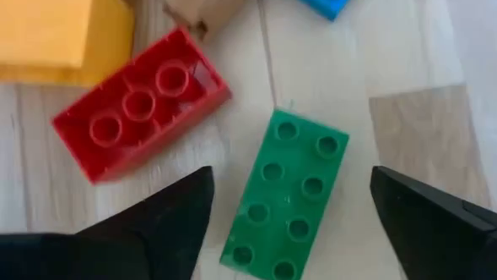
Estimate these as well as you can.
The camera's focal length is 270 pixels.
<question>To centre the red block at (167, 90) by trimming the frame, which side should I trim, right or left?
a) right
b) left</question>
<answer>a)</answer>
<question>Where would the yellow block at (66, 15) land, top or bottom, once the image is given a quarter-turn clockwise?
a) bottom
b) top</question>
<answer>b)</answer>
<question>If the yellow block at (66, 15)'s image x-coordinate (increasing rightward) were mistakenly reported using the green block at (289, 185)'s, would the value be too large or too small?
a) too large
b) too small</question>
<answer>a)</answer>
<question>To slide the red block at (167, 90) toward the centre of the photo, which side of it should you push on, left or right?
a) right
b) left</question>
<answer>b)</answer>
<question>If the image were displayed upside down on a monitor, which of the red block at (167, 90) or the green block at (289, 185) would a viewer see further up the screen?
a) the red block
b) the green block</question>
<answer>b)</answer>
